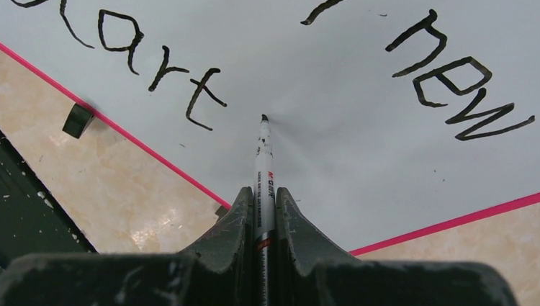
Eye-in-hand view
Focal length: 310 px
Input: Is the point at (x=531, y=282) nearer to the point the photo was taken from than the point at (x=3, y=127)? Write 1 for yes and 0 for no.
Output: 0
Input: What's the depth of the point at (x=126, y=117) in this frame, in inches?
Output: ~9.1 inches.
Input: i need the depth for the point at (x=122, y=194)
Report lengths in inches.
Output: ~11.1 inches.
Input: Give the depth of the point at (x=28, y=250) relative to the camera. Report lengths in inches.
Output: ~10.7 inches.
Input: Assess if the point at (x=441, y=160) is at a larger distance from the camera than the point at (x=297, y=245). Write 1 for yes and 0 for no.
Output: 1
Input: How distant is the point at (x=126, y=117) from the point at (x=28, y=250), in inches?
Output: ~6.2 inches.
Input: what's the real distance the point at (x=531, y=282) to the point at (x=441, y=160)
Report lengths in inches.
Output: ~14.8 inches.
